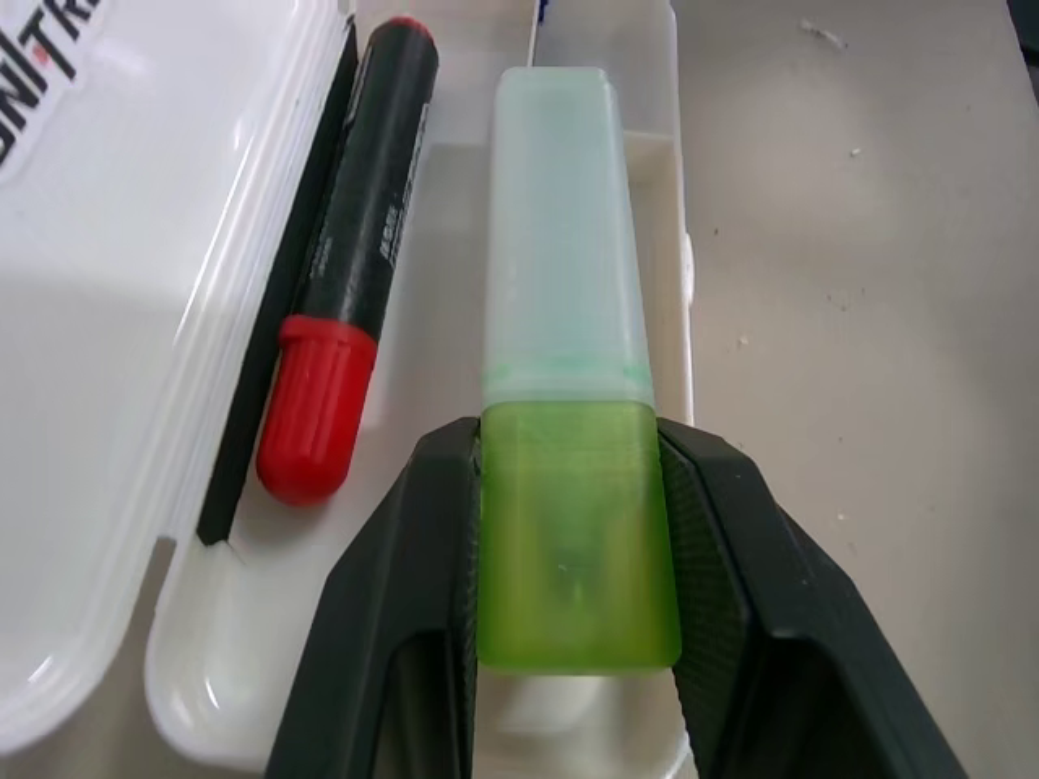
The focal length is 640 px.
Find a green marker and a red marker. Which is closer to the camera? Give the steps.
Green marker: at (575, 550), depth: about 8.2 cm
Red marker: at (330, 340), depth: about 11.6 cm
Compare the depths: 8.2 < 11.6
Answer: green marker
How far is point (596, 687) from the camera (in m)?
0.10
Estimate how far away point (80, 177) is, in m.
0.09
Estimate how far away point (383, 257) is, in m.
0.13
